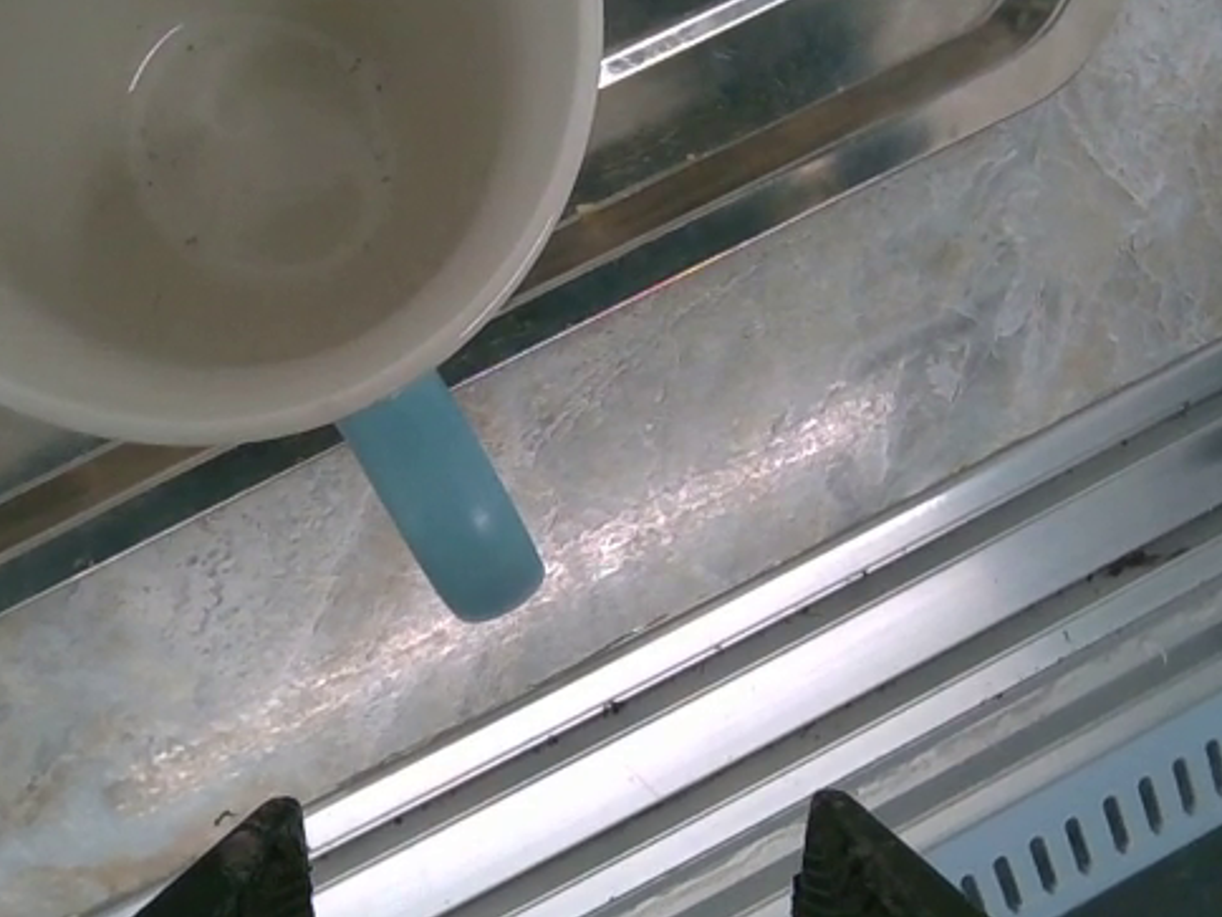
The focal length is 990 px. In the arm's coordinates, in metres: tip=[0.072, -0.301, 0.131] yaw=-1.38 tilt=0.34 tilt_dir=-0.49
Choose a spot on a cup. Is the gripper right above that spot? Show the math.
Cup: pixel (180, 173)
Going straight down, the gripper lands at: (425, 542)
Gap right in the image: about -0.043 m
Gap up in the image: about 0.076 m
Image right, in the arm's axes = (cos(yaw), sin(yaw)) = (cos(-1.38), sin(-1.38)) = (0.190, -0.982)
Image up, in the arm's axes = (-sin(yaw), cos(yaw)) = (0.982, 0.190)
Move = gap right * image right + gap up * image up = -0.043 * (0.190, -0.982) + 0.076 * (0.982, 0.190) = (0.066, 0.057) m
New position = tip + move = (0.072, -0.301) + (0.066, 0.057) = (0.138, -0.244) m
Length of the move = sqrt(0.066^2 + 0.057^2) = 0.087 m
Lined up (within 0.02 m)? 0.087 >= 0.02, so no
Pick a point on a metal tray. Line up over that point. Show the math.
Metal tray: pixel (809, 41)
Going straight down, the gripper lands at: (425, 542)
Gap right in the image: about 0.083 m
Gap up in the image: about 0.103 m
Image right, in the arm's axes = (cos(yaw), sin(yaw)) = (cos(-1.38), sin(-1.38)) = (0.190, -0.982)
Image up, in the arm's axes = (-sin(yaw), cos(yaw)) = (0.982, 0.190)
Move = gap right * image right + gap up * image up = 0.083 * (0.190, -0.982) + 0.103 * (0.982, 0.190) = (0.117, -0.062) m
New position = tip + move = (0.072, -0.301) + (0.117, -0.062) = (0.189, -0.363) m
Length of the move = sqrt(0.117^2 + (-0.062)^2) = 0.132 m
Lined up already (within 0.02 m)? 0.132 >= 0.02, so no
